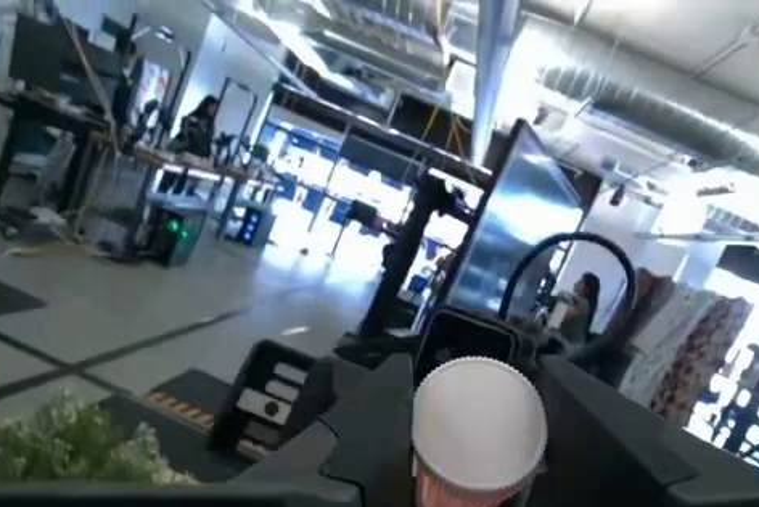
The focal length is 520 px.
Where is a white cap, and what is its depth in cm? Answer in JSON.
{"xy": [480, 422], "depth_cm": 9.2}
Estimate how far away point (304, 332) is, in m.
4.112
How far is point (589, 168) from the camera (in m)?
5.061
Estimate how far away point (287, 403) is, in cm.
24.1
